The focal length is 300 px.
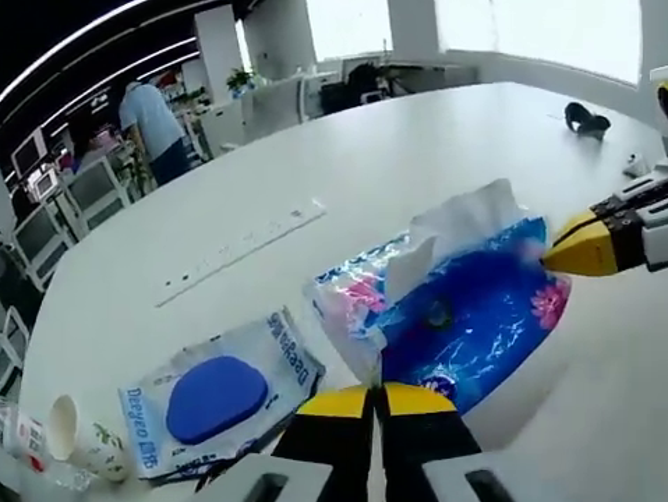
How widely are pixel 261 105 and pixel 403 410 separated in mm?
1766

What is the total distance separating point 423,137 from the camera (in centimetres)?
64.6

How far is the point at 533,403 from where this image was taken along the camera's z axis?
171 millimetres

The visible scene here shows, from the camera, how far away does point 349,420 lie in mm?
81

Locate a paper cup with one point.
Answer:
(73, 432)

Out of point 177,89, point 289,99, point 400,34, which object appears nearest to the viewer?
point 289,99

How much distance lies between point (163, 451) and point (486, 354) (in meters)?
0.27

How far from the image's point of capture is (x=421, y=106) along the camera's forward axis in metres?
0.90

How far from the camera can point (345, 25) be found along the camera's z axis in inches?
114.79

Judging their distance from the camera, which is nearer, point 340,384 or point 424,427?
point 424,427

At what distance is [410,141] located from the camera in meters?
0.63

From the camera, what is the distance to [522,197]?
385mm

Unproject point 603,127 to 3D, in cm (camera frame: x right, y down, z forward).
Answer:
(71.4, -35.1, 49.6)

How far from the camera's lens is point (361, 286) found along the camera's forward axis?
0.14 metres

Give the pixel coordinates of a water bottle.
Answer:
[3,431]

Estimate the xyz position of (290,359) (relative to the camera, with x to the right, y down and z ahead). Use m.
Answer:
(-0.039, 0.093, 0.242)

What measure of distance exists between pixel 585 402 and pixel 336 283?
0.23 meters

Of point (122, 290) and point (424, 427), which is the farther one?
point (122, 290)

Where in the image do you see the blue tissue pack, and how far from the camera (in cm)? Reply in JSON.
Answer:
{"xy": [470, 315], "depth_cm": 13.7}

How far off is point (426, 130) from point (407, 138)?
0.08 meters

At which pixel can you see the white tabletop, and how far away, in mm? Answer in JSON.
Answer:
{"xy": [352, 181], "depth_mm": 515}
